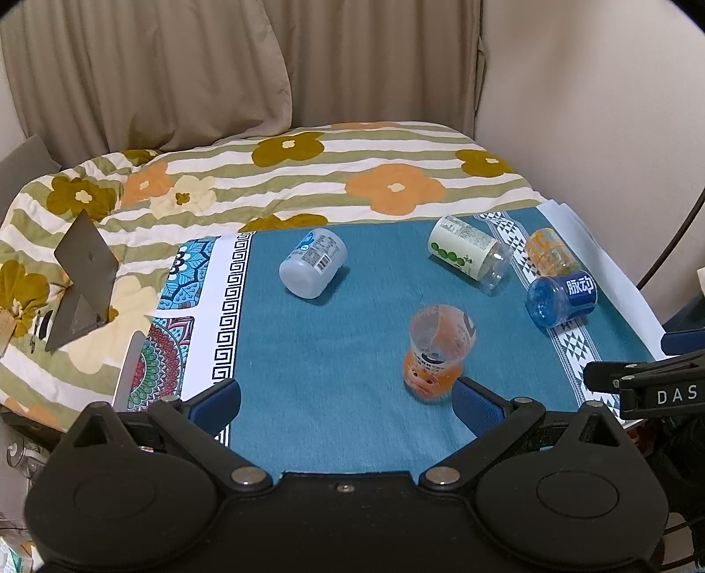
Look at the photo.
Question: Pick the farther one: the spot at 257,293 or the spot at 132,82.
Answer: the spot at 132,82

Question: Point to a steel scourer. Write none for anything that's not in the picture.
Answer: none

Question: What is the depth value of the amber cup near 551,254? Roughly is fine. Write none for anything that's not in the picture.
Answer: 39 centimetres

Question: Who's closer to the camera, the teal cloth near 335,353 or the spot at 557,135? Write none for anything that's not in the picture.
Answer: the teal cloth near 335,353

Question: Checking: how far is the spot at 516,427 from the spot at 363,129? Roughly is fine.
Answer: 132 centimetres

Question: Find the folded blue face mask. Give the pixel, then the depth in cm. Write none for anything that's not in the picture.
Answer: none

